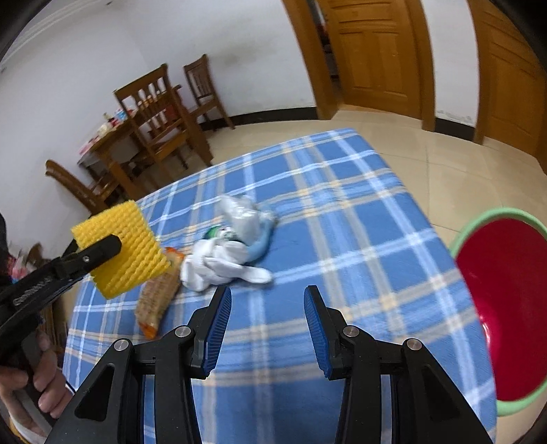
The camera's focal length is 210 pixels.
* **the point at (301, 110) depth value:** 174 cm
* **camera range to the point at (156, 139):** 116 cm
* **the point at (178, 196) distance to camera:** 35 cm
* **the point at (133, 171) observed depth:** 152 cm
* **real distance the point at (133, 171) to the point at (178, 196):** 160 cm
